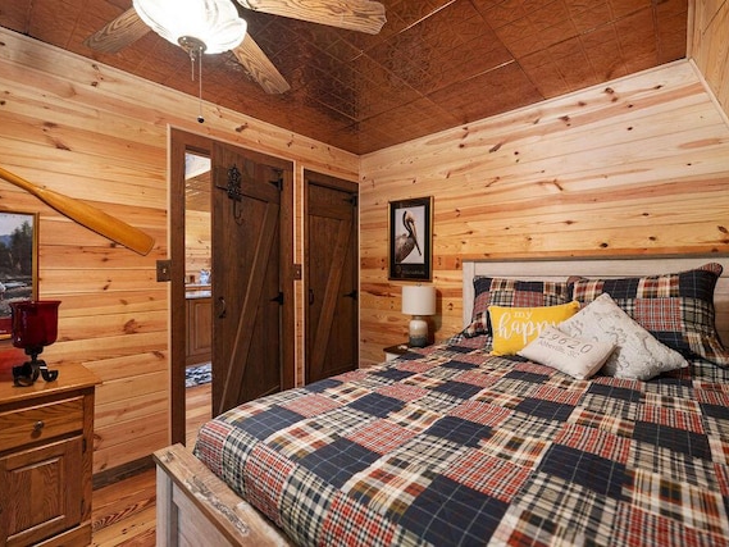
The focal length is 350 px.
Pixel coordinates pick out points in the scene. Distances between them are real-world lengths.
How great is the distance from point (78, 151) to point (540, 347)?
272cm

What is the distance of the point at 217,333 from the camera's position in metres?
2.53

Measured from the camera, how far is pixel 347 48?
6.25 feet

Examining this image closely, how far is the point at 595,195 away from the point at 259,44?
2278 millimetres

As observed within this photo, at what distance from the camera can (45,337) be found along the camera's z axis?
1677 millimetres

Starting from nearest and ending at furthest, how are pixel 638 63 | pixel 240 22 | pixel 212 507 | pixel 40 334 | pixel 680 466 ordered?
pixel 680 466, pixel 212 507, pixel 240 22, pixel 40 334, pixel 638 63

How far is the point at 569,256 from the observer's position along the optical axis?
2334 mm

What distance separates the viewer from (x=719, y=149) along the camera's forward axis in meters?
1.88

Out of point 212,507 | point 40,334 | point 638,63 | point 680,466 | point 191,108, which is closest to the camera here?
point 680,466

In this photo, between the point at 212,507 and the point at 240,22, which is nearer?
the point at 212,507

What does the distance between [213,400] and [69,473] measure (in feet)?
3.22

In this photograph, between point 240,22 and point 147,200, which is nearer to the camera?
point 240,22

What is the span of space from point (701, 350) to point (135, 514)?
113 inches

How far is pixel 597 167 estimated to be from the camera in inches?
90.5

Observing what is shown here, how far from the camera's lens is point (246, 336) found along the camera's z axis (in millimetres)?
2757

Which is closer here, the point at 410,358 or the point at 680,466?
the point at 680,466

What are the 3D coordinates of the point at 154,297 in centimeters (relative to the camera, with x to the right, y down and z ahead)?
(-135, 16, 232)

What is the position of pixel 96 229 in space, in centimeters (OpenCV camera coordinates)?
(-153, -25, 208)

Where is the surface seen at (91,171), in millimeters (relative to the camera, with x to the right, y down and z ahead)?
(-1567, -592, 2089)

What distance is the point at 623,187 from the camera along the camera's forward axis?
220cm

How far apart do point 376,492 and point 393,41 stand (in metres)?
2.04

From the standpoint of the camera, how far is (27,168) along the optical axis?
1900 mm

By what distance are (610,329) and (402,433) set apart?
1231mm
